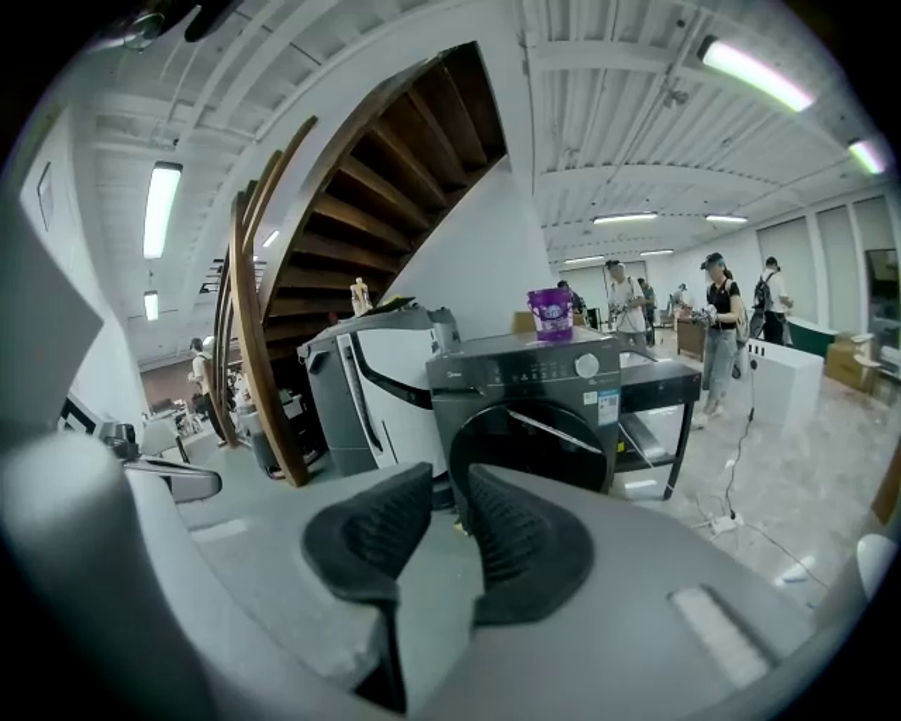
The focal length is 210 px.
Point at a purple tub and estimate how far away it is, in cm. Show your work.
Position in the image: (549, 313)
Edges: (532, 314), (572, 314)
Span in the image = 572 − 532 = 40 px
True span ≈ 14.2 cm
Distance = focal length × true span / span in the image = 210 × 14.2 / 40 = 74.5 cm
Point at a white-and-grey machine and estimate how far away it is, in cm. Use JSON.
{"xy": [361, 387], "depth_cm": 92.4}
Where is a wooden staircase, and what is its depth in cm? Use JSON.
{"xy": [289, 282], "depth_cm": 121.4}
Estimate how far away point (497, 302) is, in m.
2.036
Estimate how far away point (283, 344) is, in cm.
166.5
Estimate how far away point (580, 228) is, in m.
3.363
